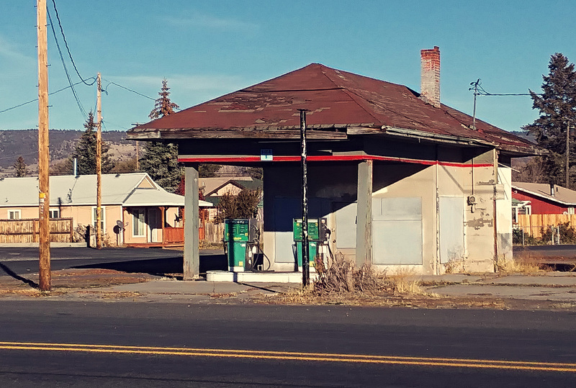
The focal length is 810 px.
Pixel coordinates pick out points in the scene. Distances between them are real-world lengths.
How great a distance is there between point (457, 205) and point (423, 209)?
6.80 feet

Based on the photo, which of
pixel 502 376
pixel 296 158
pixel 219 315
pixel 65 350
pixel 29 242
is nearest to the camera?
pixel 502 376

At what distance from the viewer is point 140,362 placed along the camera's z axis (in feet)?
31.4

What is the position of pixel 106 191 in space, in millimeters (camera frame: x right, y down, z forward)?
(-11635, -185, 52062)

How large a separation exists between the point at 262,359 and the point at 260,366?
47 cm

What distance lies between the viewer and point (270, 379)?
8.50m

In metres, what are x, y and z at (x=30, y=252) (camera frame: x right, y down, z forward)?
(-13.20, 2.99, 41.56)

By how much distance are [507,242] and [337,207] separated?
21.5 feet

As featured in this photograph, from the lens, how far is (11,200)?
176 ft

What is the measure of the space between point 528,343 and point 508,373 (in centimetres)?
232

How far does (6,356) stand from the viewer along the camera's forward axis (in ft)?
33.2

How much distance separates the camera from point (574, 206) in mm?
64938

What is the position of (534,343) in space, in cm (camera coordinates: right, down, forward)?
(328, 199, 1077)

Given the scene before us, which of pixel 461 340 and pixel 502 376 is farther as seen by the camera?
pixel 461 340

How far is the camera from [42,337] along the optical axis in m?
11.8

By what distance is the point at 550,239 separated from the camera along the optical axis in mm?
54406

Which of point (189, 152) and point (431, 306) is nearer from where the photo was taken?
point (431, 306)

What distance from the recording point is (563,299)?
1686 cm

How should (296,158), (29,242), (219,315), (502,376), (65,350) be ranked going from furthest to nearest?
(29,242) → (296,158) → (219,315) → (65,350) → (502,376)

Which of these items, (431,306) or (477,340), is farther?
(431,306)

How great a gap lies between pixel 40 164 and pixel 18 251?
23358 millimetres

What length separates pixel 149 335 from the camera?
38.8 feet

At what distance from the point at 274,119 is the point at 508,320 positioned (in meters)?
9.71
